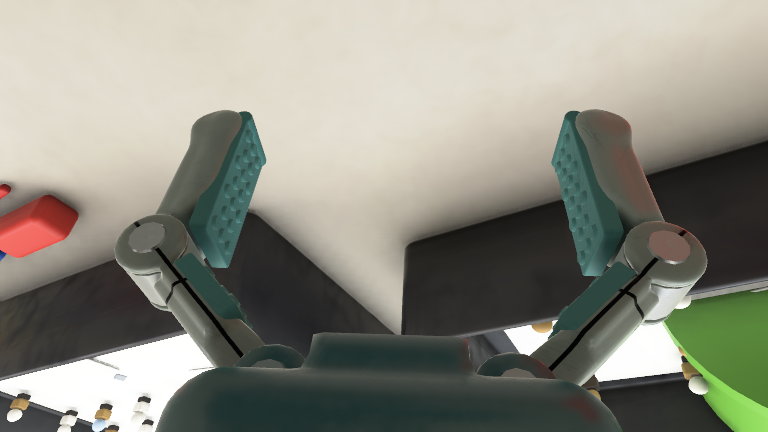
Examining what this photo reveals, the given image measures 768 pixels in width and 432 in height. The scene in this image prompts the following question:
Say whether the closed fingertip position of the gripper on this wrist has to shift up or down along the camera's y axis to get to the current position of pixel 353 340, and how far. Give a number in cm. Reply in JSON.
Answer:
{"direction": "down", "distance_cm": 3.6}

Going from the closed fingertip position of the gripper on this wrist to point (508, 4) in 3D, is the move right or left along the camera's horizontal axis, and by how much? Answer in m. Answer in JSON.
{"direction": "right", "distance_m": 0.076}

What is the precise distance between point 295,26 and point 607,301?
0.320m

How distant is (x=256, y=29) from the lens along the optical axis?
0.352 metres

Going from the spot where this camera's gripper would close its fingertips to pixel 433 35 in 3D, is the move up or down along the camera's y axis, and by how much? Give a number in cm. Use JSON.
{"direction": "up", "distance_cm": 10.6}

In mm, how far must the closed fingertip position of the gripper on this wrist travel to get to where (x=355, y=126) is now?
303

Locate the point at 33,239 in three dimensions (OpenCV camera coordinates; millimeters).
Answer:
(-354, 24, 505)

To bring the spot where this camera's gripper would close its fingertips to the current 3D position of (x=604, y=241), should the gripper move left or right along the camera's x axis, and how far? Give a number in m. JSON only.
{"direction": "right", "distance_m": 0.035}

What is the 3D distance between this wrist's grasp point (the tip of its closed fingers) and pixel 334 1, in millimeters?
250

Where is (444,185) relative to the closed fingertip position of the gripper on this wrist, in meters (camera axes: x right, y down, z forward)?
(0.051, -0.009, 0.346)

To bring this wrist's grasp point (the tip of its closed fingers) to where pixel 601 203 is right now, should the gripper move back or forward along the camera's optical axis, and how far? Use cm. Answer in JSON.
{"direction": "back", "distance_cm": 2.6}

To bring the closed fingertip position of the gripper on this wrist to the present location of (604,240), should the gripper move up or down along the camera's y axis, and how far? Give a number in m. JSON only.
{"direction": "down", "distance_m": 0.024}

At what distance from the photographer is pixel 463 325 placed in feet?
1.439

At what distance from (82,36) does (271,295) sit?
0.879 ft

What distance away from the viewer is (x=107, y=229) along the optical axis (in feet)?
1.803

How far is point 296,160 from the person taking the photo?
1.476ft

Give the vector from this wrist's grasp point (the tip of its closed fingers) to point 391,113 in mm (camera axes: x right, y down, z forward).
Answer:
(1, -63, 284)

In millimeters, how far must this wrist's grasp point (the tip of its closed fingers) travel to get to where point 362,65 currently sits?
268

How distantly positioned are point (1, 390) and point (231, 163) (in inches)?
45.30

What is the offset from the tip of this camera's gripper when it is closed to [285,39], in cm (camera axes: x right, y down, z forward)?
(-7.5, -10.6, 23.8)
